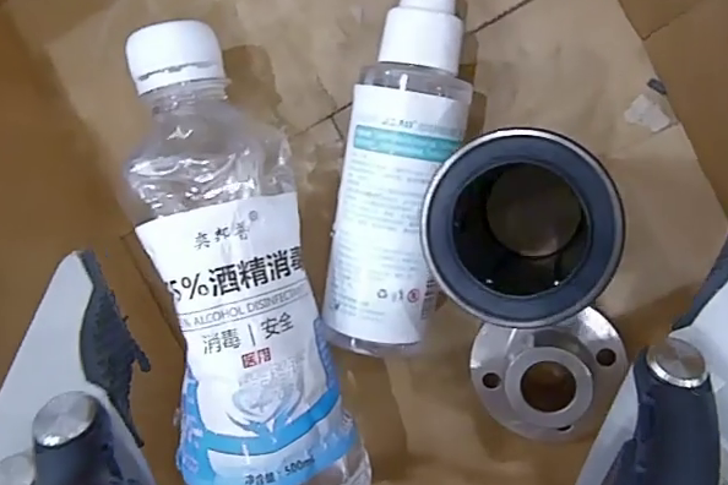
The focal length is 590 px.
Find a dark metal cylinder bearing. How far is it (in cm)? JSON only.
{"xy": [521, 233], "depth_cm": 21.7}
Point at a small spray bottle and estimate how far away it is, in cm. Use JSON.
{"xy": [412, 98], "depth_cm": 19.5}
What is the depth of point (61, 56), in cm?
25.4
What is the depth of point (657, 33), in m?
0.190
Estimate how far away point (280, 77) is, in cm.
23.7
